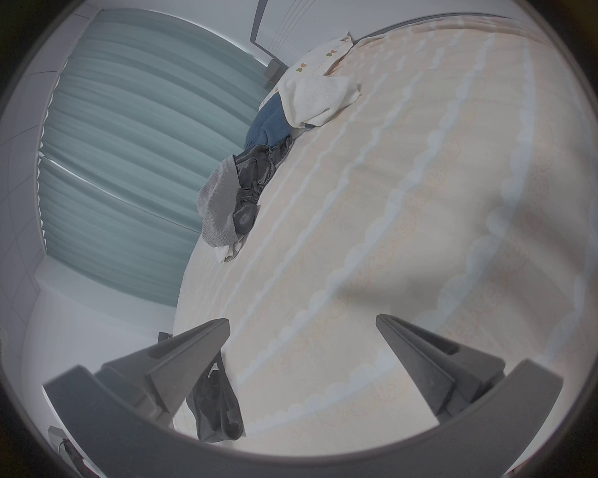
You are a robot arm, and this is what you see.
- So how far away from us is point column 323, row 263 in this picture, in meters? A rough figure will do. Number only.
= 0.16
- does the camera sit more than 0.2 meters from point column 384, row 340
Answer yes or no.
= no
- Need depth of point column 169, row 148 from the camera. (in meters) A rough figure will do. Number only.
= 1.03
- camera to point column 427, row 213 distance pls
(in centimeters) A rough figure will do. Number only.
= 10
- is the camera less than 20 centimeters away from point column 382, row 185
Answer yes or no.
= yes
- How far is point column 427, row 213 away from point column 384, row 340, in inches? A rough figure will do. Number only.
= 4
